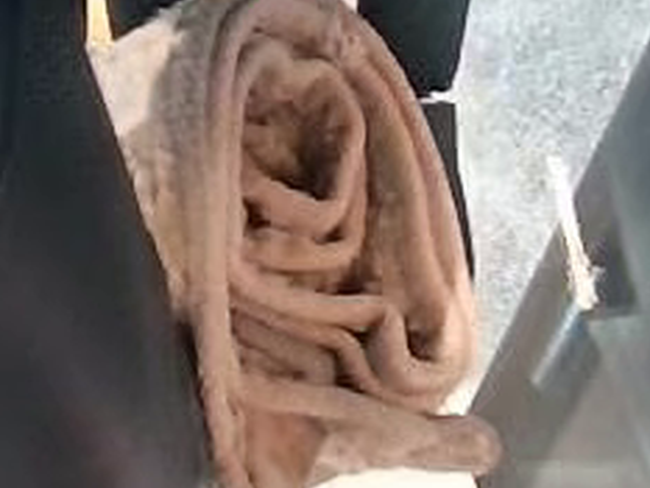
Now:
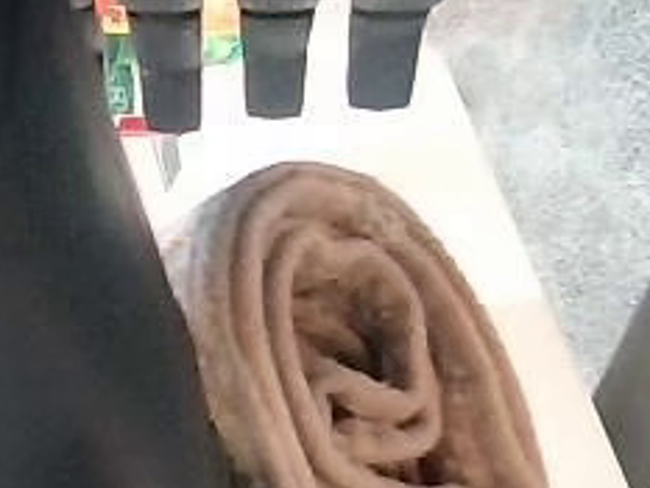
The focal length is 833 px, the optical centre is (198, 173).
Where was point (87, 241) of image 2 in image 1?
on the gripper
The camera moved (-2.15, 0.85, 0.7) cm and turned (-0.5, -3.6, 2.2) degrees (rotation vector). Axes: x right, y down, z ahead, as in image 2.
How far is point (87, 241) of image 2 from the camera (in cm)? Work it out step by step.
Match in image 1: it moves with the camera, so can't triangulate
Depth by eye: about 6.5 cm
